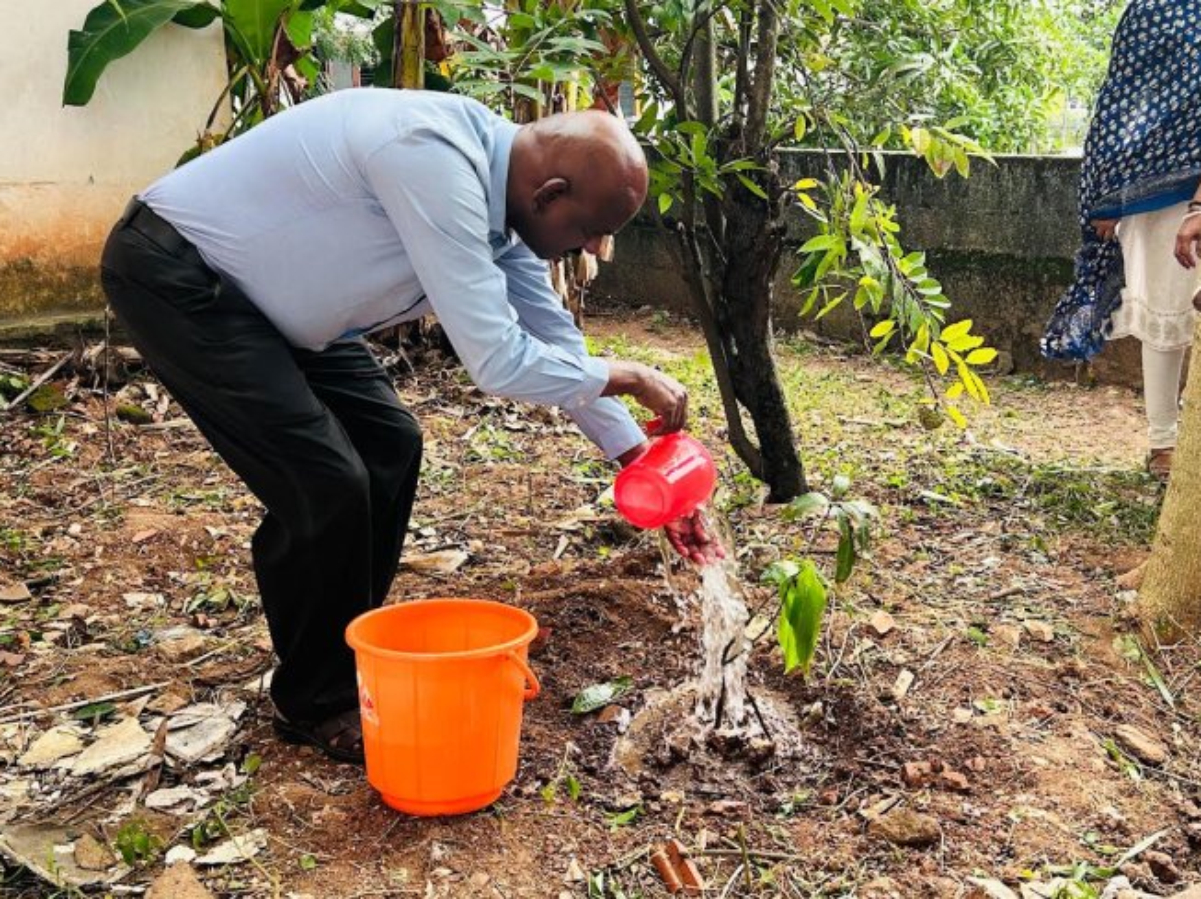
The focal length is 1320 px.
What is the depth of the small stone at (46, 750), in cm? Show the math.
Opposite edges: (17, 764), (80, 731)
True span ≈ 14.4 cm
Span in the image = √((80 − 17)² + (764 − 731)²) = 71 px
Distance = focal length × true span / span in the image = 1320 × 14.4 / 71 = 267.7 cm
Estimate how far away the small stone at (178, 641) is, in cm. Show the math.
Opposite edges: (155, 651), (208, 635)
True span ≈ 13.2 cm
Span in the image = √((208 − 155)² + (651 − 635)²) = 55 px
Distance = focal length × true span / span in the image = 1320 × 13.2 / 55 = 316.8 cm
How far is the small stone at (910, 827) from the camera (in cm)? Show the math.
Opposite edges: (876, 817), (940, 839)
True span ≈ 12.1 cm
Span in the image = √((940 − 876)² + (839 − 817)²) = 68 px
Distance = focal length × true span / span in the image = 1320 × 12.1 / 68 = 234.9 cm
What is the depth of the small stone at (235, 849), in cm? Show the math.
Opposite edges: (194, 862), (267, 837)
True span ≈ 13.2 cm
Span in the image = √((267 − 194)² + (862 − 837)²) = 77 px
Distance = focal length × true span / span in the image = 1320 × 13.2 / 77 = 226.3 cm
